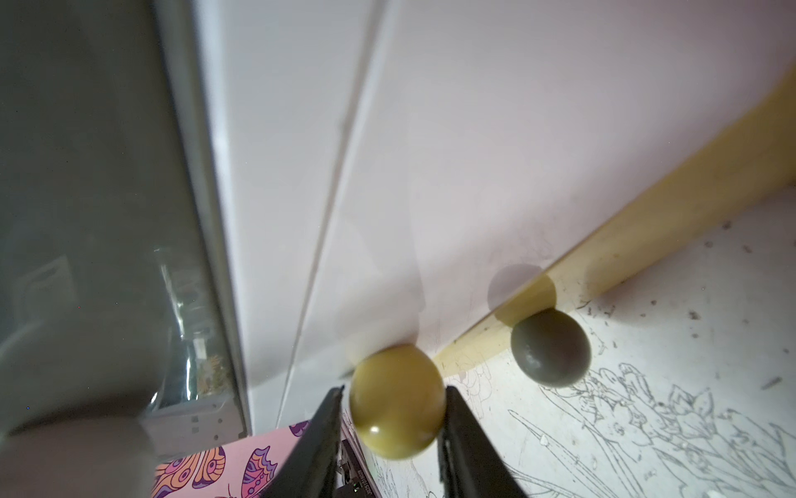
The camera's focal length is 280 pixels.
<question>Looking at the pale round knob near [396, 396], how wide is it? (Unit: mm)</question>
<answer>Somewhere near 30 millimetres.</answer>
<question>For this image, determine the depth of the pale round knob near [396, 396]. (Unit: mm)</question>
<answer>Estimated at 84 millimetres.</answer>
